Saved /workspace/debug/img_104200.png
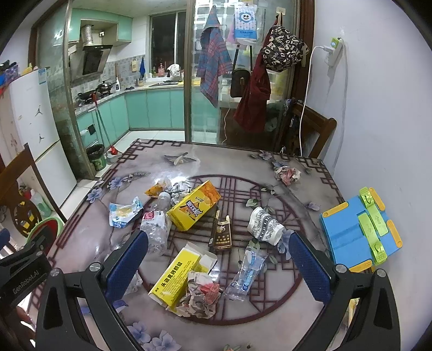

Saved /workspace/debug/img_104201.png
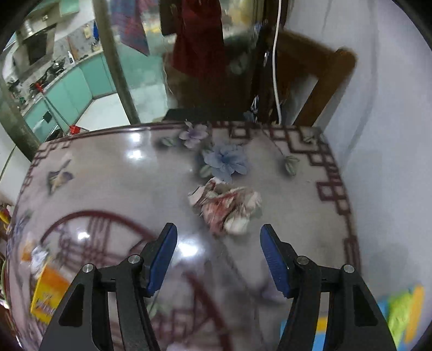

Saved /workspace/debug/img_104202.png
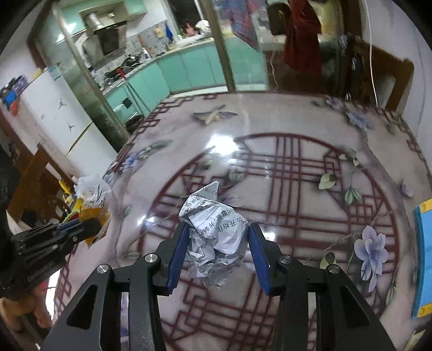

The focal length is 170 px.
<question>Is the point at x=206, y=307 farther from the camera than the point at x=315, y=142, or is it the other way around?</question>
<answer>the point at x=315, y=142</answer>
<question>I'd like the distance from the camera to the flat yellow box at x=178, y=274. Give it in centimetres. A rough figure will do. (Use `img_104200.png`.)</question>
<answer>24 cm</answer>
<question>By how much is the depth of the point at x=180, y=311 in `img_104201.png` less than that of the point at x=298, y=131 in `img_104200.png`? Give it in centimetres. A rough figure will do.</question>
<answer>71 cm</answer>
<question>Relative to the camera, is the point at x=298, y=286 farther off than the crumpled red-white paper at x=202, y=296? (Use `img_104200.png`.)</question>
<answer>yes</answer>
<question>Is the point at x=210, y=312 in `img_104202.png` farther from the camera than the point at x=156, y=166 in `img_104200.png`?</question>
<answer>no</answer>
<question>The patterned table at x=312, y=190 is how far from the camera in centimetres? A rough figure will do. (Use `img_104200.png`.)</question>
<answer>52 cm</answer>
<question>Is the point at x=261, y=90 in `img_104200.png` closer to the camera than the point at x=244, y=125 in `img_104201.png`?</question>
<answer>no</answer>
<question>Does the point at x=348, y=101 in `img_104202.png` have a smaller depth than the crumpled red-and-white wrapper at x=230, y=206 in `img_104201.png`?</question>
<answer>no</answer>
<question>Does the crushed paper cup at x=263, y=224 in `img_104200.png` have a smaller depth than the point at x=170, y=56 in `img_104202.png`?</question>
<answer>yes</answer>
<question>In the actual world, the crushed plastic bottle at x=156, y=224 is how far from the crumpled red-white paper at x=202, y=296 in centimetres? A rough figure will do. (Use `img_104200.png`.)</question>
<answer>17 cm</answer>
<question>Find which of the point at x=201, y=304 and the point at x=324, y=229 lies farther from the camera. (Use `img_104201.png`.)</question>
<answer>the point at x=324, y=229</answer>
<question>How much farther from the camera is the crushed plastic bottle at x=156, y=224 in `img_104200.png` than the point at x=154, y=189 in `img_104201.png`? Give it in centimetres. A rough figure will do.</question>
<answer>5 cm</answer>
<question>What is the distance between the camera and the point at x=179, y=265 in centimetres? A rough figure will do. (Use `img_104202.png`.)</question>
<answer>8 cm</answer>
